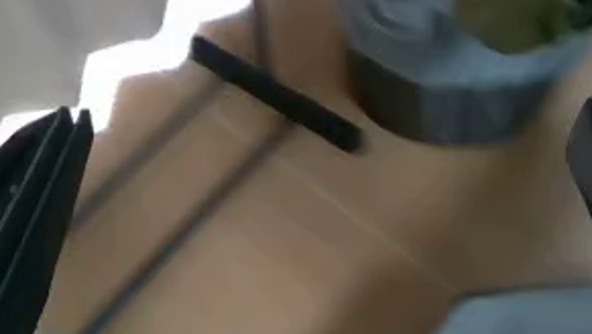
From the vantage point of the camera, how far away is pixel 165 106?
3.764 feet

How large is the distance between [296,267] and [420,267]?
0.180m

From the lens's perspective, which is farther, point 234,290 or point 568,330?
point 234,290

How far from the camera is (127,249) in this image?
3.312 feet

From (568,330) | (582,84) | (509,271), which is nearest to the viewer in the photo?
(568,330)

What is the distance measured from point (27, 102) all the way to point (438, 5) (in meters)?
0.673

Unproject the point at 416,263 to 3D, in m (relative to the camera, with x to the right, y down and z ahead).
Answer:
(0.171, 0.139, 0.969)

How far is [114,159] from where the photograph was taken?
3.612 ft

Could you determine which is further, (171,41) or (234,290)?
(171,41)

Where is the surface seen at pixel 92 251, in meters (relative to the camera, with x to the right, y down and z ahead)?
(-0.315, 0.128, 1.010)

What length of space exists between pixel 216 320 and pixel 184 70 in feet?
1.548

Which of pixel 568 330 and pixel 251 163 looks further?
pixel 251 163

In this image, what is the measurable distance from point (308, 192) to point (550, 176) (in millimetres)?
374

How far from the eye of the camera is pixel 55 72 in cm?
105.7

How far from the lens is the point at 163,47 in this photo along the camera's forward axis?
1209 mm

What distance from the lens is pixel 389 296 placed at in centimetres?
94.7

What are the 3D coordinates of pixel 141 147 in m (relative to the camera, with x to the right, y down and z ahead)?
(-0.262, -0.034, 1.105)

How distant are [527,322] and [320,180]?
17.30 inches

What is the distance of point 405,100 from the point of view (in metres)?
1.000

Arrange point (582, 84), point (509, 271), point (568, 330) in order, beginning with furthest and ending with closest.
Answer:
point (582, 84) > point (509, 271) > point (568, 330)

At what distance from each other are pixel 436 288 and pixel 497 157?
9.57 inches

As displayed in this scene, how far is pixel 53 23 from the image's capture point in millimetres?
1009

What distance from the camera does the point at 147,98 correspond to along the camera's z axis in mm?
1162
